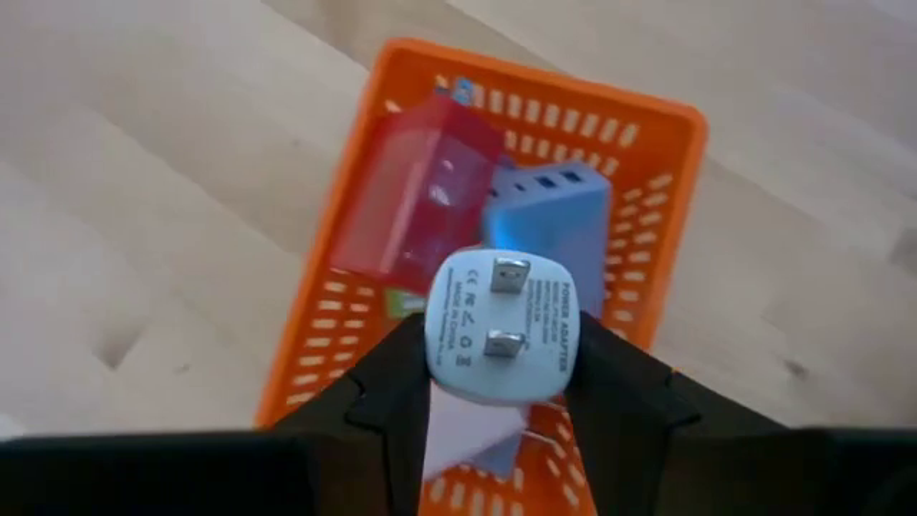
Which of the white plug or the pale blue block near [552, 215] could the wrist camera touch with a shorter straight move? the white plug
A gripper starting at the camera moves straight at a fixed speed. Which of the white plug or the red block near [423, 187] takes more time to reach? the red block
Counting pixel rows from the top of the image, which of the red block near [423, 187] or the white plug has the higher row index? the white plug
If y grows downward from the top of the photo, does the red block near [423, 187] have a smaller y than the white plug? yes
